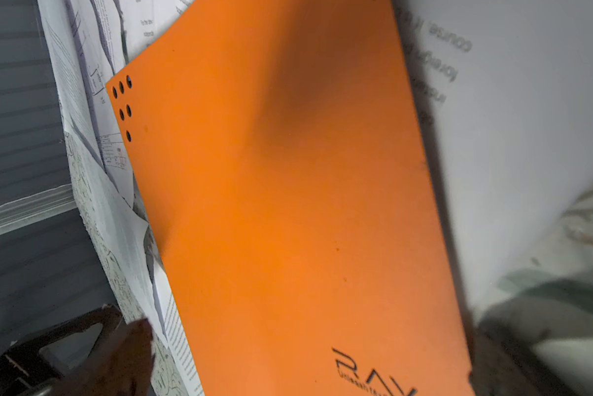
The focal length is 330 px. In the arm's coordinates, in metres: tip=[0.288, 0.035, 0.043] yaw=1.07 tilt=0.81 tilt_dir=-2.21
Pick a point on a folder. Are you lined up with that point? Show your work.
Folder: at (263, 105)
Spot straight below the gripper: (369, 290)
Offset right in the picture ≈ -0.050 m
Offset up in the picture ≈ 0.051 m
Picture right, in the arm's axes = (cos(yaw), sin(yaw)) = (cos(1.07), sin(1.07)) = (0.480, 0.877)
Picture up, in the arm's axes = (-sin(yaw), cos(yaw)) = (-0.877, 0.480)
Move = offset right × picture right + offset up × picture up = -0.050 × (0.480, 0.877) + 0.051 × (-0.877, 0.480) = (-0.069, -0.019) m
Target = tip + move = (0.288, 0.035) + (-0.069, -0.019) = (0.219, 0.016) m
Length of the move = √((-0.069)² + (-0.019)²) = 0.072 m
Lined up (within 0.02 m)? 0.072 ≥ 0.02, so no
